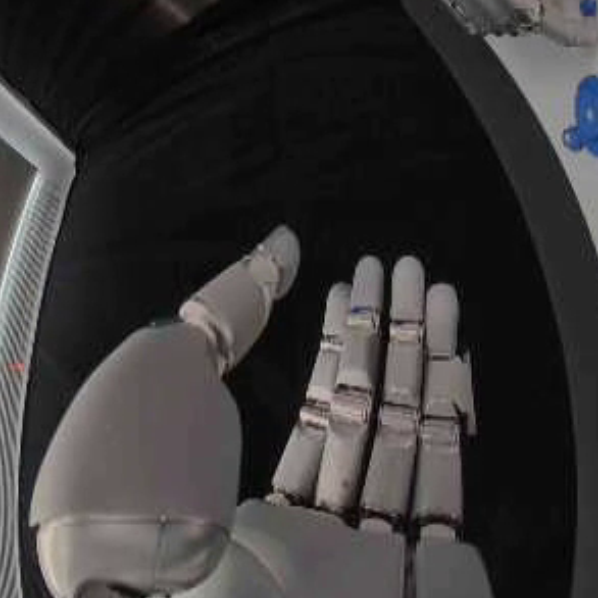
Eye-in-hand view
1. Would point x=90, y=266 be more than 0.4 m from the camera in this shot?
yes
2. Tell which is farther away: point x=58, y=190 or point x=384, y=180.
point x=58, y=190
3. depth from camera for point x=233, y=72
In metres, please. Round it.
1.04 m
